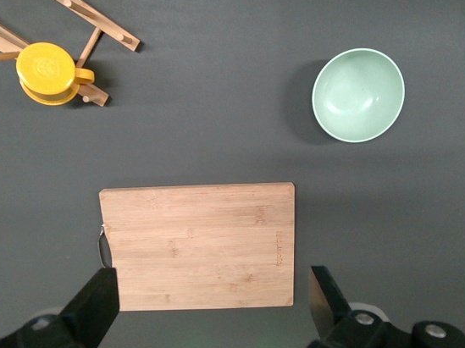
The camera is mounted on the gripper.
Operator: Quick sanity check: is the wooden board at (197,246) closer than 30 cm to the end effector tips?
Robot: no
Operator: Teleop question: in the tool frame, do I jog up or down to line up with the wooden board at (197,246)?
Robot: down
